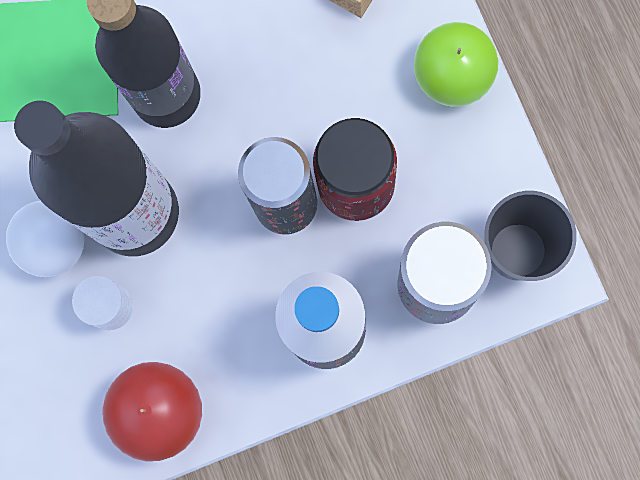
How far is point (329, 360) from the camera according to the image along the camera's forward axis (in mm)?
885

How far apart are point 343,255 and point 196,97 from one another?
0.593 feet

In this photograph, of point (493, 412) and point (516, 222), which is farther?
point (493, 412)

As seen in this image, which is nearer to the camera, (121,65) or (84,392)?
(121,65)

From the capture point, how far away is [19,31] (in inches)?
41.79

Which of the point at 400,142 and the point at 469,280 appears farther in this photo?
the point at 400,142

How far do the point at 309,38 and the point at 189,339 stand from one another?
0.28 m

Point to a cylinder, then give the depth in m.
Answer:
(102, 303), 0.976 m

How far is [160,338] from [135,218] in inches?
5.91

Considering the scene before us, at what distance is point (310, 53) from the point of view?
3.450 feet

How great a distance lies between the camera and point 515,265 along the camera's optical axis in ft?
3.32

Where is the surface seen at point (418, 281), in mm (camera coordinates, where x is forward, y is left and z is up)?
(896, -72, -30)

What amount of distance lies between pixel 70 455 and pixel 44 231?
0.612 ft

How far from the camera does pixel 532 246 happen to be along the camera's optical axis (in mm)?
1015

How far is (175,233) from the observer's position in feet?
3.39

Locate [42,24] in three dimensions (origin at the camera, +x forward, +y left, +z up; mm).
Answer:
(1061, 239, 185)

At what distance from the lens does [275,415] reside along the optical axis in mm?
1007

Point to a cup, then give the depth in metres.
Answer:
(530, 236), 1.016 metres

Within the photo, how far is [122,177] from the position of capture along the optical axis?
2.749ft
